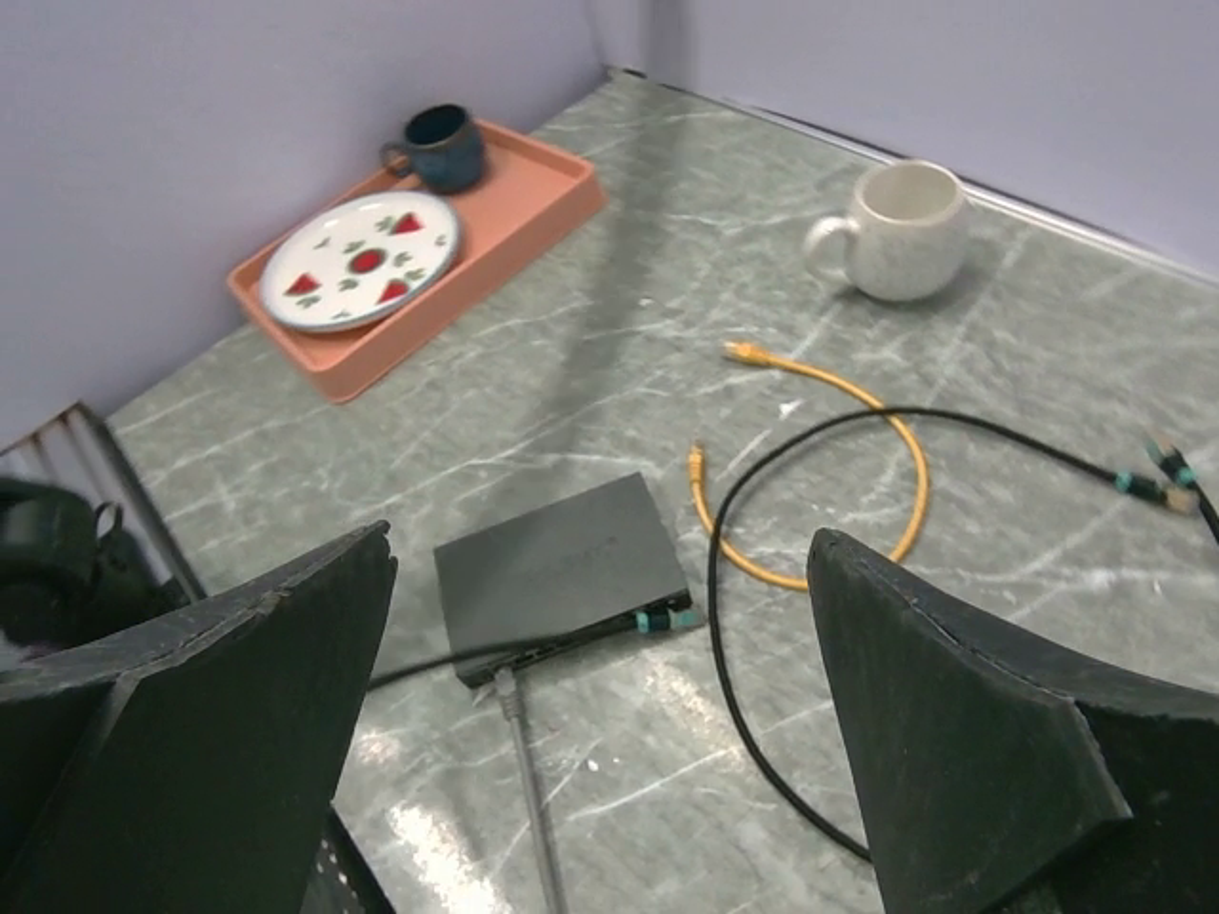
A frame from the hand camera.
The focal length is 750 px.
The dark mug at (442, 151) has a depth from the camera of 77 centimetres.
The white mug at (903, 227) has a depth from the camera of 55 centimetres.
The strawberry plate has a depth from the camera of 76 centimetres.
Width-wise, the white mug at (903, 227) comes in at 10 centimetres.
